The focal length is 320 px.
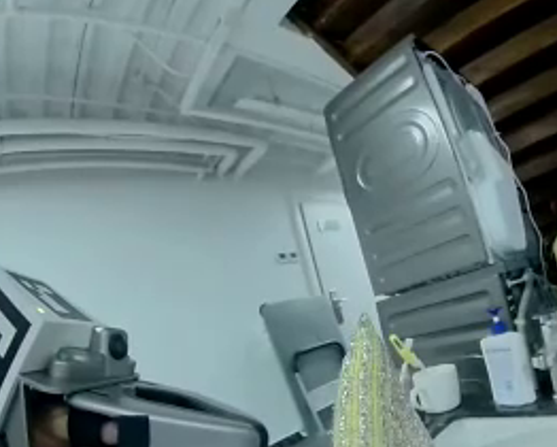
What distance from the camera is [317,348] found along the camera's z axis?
89.49 inches

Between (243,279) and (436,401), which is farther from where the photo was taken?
(243,279)

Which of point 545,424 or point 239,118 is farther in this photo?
point 239,118

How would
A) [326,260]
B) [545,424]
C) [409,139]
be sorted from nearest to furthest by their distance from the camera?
[545,424] → [409,139] → [326,260]

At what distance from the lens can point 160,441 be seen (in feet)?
0.456

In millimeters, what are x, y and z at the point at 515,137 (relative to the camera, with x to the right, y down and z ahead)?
(1539, -692, 1838)

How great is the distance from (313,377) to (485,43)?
2.433 m

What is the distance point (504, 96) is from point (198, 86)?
1.851 m

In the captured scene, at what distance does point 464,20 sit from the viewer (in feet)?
4.925

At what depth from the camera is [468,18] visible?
4.854 ft

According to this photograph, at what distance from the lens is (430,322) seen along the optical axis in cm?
93.8

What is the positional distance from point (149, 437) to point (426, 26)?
6.987 feet

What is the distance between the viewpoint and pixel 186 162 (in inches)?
103.15

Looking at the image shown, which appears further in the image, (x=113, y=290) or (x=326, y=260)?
(x=326, y=260)

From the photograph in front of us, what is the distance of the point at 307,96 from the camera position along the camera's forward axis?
8.317ft

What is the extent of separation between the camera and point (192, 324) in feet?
7.250

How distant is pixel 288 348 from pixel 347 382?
227.3 centimetres

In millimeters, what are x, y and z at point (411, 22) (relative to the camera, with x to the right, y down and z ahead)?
(635, -1145, 1621)

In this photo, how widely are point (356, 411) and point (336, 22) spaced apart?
212.3 centimetres

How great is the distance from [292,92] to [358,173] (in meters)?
1.467

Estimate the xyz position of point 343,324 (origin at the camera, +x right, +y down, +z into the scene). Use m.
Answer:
(0.547, 0.885, 2.719)

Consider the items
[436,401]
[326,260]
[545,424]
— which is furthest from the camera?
[326,260]

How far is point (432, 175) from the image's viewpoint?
96.9 cm
